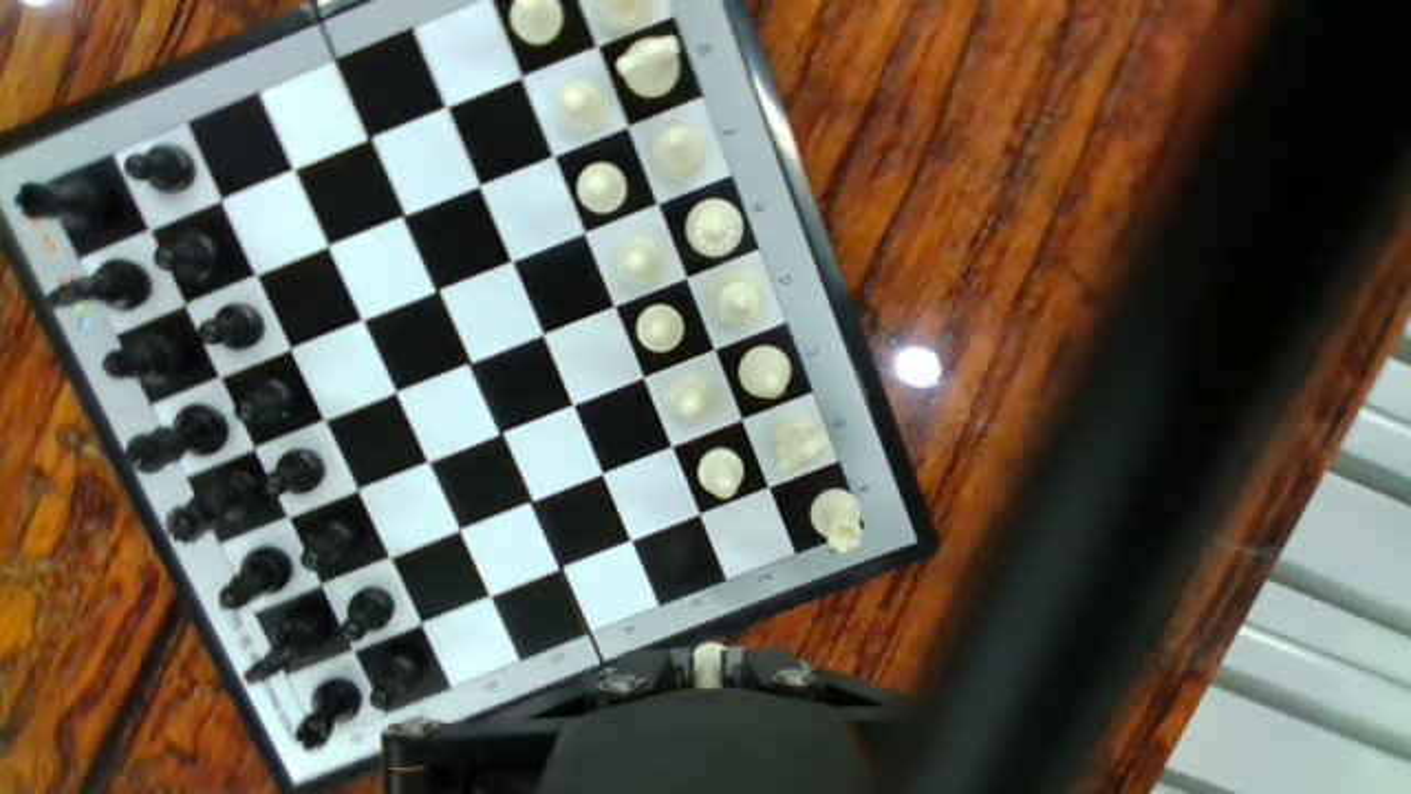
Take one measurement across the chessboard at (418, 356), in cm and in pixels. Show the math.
Real size ≈ 22.0 cm
Edge pixels: (117, 471), (814, 207)
Apparent size = √((814 − 117)² + (471 − 207)²) = 745 px
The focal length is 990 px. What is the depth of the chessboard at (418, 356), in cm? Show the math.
Depth = focal length × real size / apparent size = 990 × 22.0 / 745 = 29.2 cm
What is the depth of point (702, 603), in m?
0.308
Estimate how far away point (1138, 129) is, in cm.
29.8
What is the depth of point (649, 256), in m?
0.283
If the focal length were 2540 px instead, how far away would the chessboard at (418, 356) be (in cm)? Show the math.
Depth = focal length × real size / apparent size = 2540 × 22.0 / 745 = 75.0 cm
